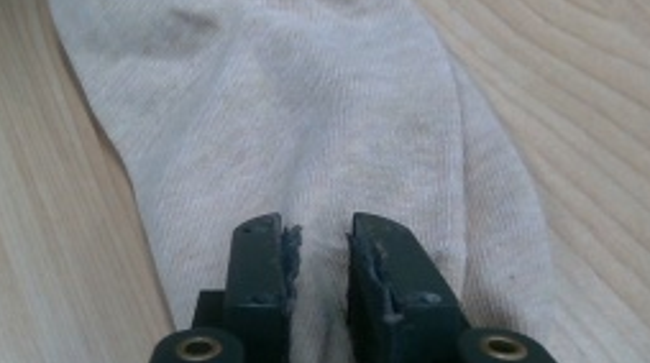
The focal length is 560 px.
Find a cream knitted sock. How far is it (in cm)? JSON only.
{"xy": [287, 100], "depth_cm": 13.2}
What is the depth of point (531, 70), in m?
0.15
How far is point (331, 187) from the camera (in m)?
0.11
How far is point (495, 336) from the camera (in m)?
0.07
